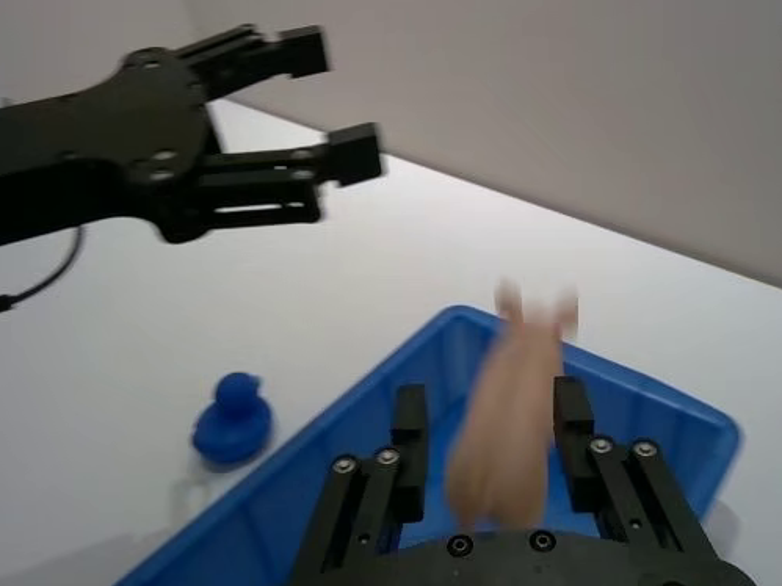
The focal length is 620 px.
**Question:** Quick check: width of the thing seen at (232,415) (cm)?
**Answer:** 4.4 cm

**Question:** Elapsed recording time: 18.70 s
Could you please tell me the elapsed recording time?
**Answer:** 18.70 s

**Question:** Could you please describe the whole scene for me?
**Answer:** A black gripper is over a blue bin on a white surface, with a blurry pinkish-tan object between its jaws. A small blue toy that looks like a duck sits beside the bin, and another black robotic gripper reaches in from the upper left. A plain pale wall is in the background.

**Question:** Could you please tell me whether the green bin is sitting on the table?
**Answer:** There is a bin on the table, but it is blue rather than green.

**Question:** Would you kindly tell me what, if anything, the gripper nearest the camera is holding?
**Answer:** A blurry pinkish-tan object is between its jaws, and it appears to be held there, though the grip isn't fully clear.

**Question:** Which is more close to camera, the thing seen at (232,415) or the pink doll seen at (508,419)?
**Answer:** The pink doll

